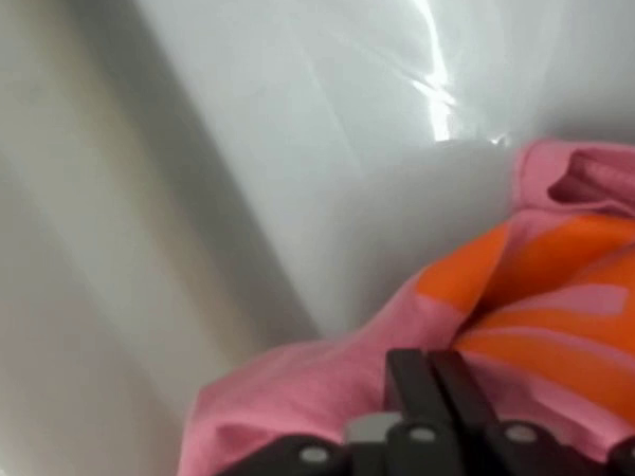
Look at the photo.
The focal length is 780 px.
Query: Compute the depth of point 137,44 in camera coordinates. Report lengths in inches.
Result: 9.3
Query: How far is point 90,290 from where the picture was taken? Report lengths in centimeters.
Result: 22.8
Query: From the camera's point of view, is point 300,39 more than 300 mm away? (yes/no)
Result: no
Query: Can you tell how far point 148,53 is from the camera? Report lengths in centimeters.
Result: 23.6
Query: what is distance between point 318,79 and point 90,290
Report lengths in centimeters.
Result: 9.1
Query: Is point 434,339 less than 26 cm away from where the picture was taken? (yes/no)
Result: yes
